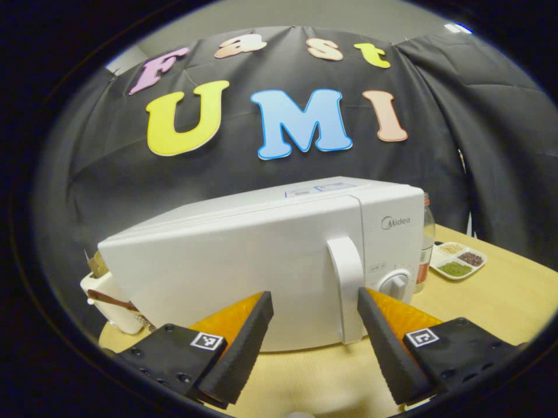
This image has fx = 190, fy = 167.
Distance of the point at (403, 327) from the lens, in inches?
2.7 in

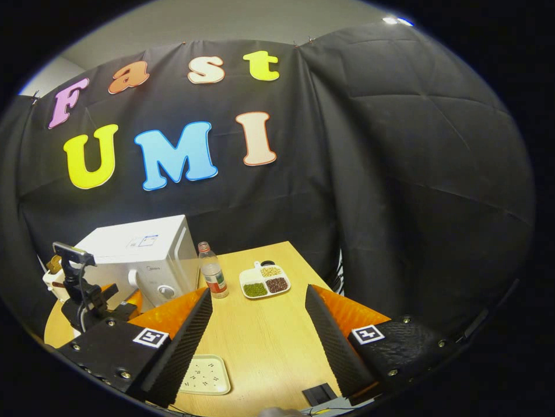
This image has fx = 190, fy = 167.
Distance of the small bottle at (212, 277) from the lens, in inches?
18.3 in

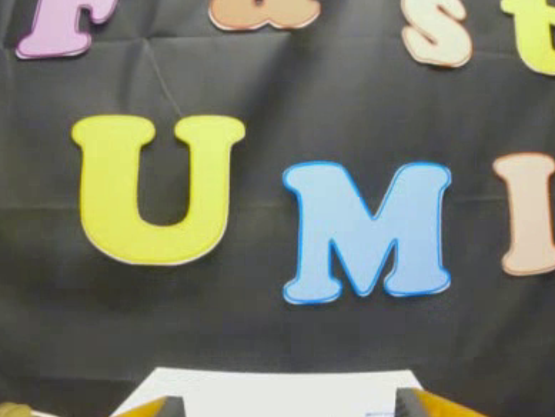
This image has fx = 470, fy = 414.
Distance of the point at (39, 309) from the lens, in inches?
31.2 in

